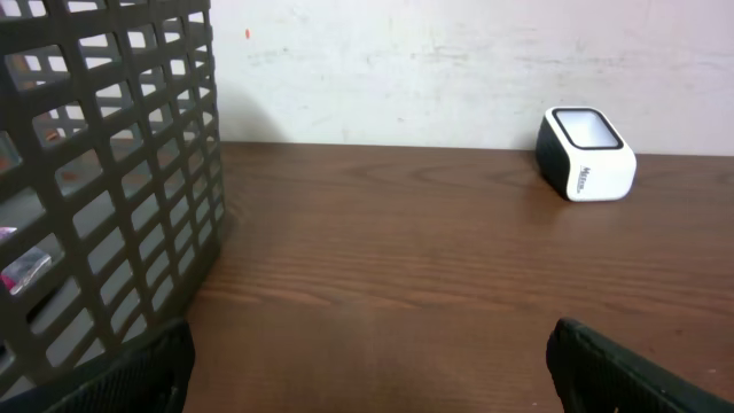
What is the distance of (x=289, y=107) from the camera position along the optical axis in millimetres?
584

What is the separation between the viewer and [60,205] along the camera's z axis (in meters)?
0.158

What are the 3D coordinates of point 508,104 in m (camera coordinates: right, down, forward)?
(0.213, -0.157, 0.570)

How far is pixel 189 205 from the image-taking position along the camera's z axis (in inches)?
11.60

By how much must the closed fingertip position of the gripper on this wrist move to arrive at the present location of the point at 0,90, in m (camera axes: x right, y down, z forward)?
(-0.127, -0.074, 0.033)

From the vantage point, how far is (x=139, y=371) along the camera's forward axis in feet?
0.245

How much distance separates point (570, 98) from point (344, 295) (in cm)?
46.8

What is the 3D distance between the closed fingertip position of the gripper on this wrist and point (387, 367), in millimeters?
196

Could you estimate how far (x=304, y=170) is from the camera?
53.8 centimetres

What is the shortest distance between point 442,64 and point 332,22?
168 mm

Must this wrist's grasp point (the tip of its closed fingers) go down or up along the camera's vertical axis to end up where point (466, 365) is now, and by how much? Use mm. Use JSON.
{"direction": "down", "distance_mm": 83}

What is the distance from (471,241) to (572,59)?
13.27 inches

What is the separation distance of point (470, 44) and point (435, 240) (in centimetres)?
30.4

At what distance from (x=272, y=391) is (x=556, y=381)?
0.217m

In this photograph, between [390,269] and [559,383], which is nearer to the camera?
[559,383]

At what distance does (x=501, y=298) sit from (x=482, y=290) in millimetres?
18

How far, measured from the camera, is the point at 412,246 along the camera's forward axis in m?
0.392

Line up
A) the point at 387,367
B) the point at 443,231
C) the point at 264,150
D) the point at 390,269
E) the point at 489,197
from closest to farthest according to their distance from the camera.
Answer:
the point at 387,367 < the point at 390,269 < the point at 443,231 < the point at 489,197 < the point at 264,150

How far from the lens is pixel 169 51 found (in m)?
0.233

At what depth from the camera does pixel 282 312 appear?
1.033ft

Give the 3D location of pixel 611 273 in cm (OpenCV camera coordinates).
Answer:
(23.5, 6.4, 35.9)

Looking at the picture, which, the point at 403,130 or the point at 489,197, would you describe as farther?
the point at 403,130

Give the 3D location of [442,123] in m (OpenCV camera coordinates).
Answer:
(0.114, -0.132, 0.588)

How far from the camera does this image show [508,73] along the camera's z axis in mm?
546

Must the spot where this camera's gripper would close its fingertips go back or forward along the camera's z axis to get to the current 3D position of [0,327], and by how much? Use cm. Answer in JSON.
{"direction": "forward", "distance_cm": 4.6}

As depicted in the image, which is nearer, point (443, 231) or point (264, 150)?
point (443, 231)

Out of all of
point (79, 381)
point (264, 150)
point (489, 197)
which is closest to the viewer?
point (79, 381)
